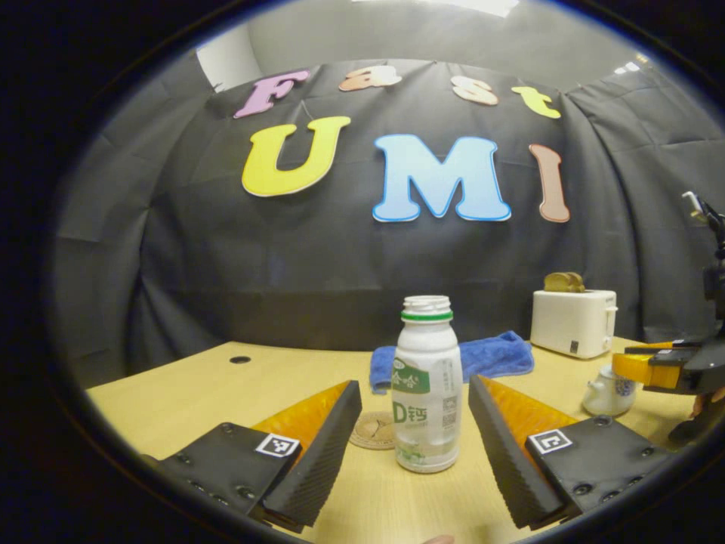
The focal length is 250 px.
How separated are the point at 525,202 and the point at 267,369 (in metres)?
0.87

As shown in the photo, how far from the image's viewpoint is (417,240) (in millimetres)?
610

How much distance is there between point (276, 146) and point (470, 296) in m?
0.80

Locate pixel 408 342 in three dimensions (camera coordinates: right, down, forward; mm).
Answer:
(33, 61, 176)

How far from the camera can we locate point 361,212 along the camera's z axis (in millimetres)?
637

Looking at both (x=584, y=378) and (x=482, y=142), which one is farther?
(x=482, y=142)

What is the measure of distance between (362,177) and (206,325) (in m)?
0.79

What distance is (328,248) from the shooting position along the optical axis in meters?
0.66

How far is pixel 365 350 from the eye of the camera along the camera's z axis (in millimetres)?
642

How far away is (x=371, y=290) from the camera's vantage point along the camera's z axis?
2.073 feet

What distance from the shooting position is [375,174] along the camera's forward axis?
62.9 cm

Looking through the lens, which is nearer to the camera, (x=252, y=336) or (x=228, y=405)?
(x=228, y=405)

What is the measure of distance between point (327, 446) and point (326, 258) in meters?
0.60

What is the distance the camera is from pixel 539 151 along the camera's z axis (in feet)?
1.90

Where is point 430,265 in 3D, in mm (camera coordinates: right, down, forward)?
(171, -19, 606)

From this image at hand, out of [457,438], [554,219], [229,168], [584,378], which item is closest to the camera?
[457,438]

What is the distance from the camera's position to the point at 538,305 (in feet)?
1.73

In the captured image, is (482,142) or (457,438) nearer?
(457,438)

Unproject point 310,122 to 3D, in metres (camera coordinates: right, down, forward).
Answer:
(-0.210, -0.567, 0.671)

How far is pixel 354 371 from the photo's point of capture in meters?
0.52

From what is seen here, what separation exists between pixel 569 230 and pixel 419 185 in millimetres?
518

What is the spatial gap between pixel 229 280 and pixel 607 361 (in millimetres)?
1087

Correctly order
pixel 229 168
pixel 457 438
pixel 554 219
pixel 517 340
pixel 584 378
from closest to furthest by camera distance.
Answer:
pixel 457 438 → pixel 584 378 → pixel 517 340 → pixel 554 219 → pixel 229 168
